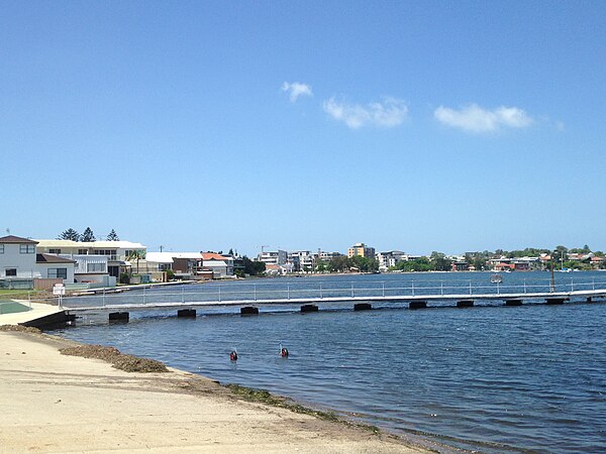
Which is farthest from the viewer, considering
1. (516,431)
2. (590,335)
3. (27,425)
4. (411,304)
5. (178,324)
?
(411,304)

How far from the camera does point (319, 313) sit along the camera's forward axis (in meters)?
55.1

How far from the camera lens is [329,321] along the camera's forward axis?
48.0 meters

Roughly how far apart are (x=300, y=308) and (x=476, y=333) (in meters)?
22.2

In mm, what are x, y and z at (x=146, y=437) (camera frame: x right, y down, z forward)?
(-2781, 3753, 11547)

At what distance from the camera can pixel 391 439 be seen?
13.5 m

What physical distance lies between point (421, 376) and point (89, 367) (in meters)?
11.5

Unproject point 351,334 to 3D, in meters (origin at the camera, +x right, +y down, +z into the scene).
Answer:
(2.92, 6.42, 38.69)

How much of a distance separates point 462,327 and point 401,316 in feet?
31.2

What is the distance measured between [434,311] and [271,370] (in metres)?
34.2

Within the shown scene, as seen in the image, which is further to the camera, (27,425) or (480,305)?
(480,305)

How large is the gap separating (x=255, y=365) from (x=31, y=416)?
14.5 metres

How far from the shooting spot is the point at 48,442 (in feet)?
34.7

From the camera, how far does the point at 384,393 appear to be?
20047 millimetres

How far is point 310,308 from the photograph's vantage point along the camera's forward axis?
5656 cm

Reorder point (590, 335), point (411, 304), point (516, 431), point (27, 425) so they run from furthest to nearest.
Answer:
point (411, 304), point (590, 335), point (516, 431), point (27, 425)

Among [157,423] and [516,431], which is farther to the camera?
[516,431]

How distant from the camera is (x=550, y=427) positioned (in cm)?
1598

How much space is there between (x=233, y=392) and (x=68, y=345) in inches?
518

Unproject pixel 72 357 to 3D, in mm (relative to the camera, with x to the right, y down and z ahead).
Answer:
(-8554, 4848, 24016)

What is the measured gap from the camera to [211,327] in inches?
1754

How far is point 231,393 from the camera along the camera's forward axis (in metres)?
18.3
